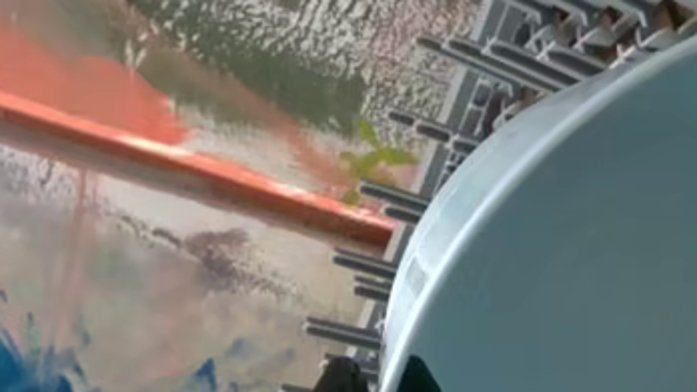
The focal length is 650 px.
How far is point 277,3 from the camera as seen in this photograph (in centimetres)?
51.6

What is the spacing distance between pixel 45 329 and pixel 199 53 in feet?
0.867

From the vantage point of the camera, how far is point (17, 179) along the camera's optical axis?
20.14 inches

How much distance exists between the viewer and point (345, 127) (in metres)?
0.561

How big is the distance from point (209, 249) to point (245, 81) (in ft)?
0.488

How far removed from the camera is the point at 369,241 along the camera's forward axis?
60.1 centimetres

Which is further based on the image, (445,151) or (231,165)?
(231,165)

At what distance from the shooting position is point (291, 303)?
0.600 m

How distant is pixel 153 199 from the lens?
1.781 ft

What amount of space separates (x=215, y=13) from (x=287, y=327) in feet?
0.938

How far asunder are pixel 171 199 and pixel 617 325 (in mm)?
460

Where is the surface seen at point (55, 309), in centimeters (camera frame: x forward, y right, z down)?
(55.0, -24.3, 9.3)

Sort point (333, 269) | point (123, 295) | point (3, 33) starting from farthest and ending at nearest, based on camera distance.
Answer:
point (333, 269)
point (123, 295)
point (3, 33)

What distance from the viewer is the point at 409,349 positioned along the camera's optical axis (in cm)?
8.3

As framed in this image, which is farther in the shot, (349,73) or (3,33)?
(349,73)

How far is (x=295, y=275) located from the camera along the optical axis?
0.593 metres

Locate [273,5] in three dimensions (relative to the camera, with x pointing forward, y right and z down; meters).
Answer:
(0.515, -0.060, -0.153)

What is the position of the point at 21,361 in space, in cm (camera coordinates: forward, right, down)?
(55.5, -27.3, 13.8)

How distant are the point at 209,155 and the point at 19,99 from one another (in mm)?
148

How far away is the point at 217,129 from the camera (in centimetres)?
53.7

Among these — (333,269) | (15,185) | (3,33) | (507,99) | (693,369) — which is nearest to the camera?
(693,369)

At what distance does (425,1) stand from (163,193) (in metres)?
0.272
